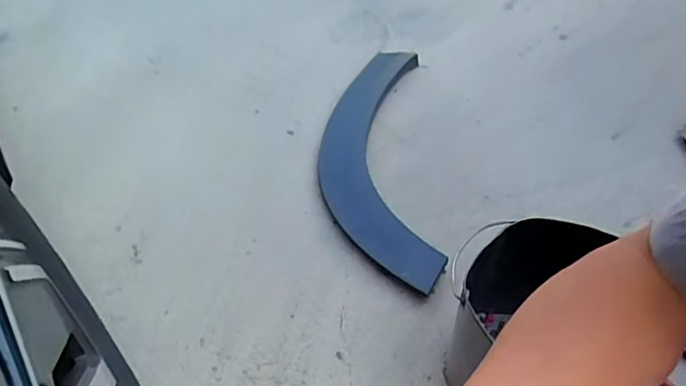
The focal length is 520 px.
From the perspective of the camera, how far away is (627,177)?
3.623ft

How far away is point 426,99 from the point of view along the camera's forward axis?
1263 millimetres

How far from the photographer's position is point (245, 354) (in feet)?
2.584

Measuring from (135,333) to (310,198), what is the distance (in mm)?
378

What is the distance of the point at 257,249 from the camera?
925mm

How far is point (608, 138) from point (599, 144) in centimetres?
2.8

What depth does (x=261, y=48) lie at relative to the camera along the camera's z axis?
1291 millimetres

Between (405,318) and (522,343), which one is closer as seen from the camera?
(522,343)

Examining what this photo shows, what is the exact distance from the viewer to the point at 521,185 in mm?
1008

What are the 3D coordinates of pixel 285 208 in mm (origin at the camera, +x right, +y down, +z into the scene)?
(-107, 30, 978)

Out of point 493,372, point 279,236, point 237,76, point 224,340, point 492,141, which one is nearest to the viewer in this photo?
point 493,372

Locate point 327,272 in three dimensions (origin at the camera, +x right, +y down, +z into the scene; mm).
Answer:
(-27, 133, 883)

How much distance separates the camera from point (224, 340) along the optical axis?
31.58 inches

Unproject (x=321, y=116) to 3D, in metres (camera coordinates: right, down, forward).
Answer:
(-0.047, -0.169, 1.159)

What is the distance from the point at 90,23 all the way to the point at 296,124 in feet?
2.611

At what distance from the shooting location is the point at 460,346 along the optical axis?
2.466 ft

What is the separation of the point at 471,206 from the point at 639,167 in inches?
16.31

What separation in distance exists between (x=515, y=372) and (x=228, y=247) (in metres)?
0.702

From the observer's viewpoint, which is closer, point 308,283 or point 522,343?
point 522,343

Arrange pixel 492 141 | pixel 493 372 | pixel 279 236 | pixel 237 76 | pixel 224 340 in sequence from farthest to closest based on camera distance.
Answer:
pixel 237 76, pixel 492 141, pixel 279 236, pixel 224 340, pixel 493 372

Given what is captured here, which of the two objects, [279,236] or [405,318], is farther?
[279,236]

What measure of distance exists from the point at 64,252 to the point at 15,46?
0.843 m

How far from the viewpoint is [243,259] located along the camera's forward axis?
0.916 m
